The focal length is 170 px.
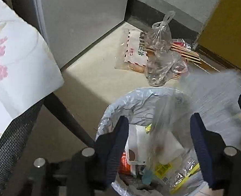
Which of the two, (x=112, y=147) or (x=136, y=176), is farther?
(x=136, y=176)

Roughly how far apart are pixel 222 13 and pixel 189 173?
652mm

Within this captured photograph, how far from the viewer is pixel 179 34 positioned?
841 mm

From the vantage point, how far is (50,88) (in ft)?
0.569

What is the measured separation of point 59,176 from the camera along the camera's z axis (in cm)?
7.7

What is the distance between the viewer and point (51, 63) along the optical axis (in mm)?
186

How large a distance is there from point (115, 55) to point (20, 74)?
670 millimetres

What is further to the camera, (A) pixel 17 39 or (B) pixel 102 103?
(B) pixel 102 103

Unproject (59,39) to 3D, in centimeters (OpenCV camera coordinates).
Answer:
(-24.3, -21.0, 58.6)

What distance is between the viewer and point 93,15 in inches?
25.93

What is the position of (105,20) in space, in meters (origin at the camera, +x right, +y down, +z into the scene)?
(-0.085, -0.371, 0.765)

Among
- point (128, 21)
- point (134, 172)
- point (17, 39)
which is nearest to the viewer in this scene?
point (17, 39)

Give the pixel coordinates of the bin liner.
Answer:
[115, 113]

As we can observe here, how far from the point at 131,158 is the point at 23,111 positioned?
1.091ft

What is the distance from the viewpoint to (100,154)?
0.086m

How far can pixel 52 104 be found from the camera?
7.64 inches

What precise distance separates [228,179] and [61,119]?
20.7 centimetres

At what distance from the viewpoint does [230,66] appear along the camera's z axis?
0.760m
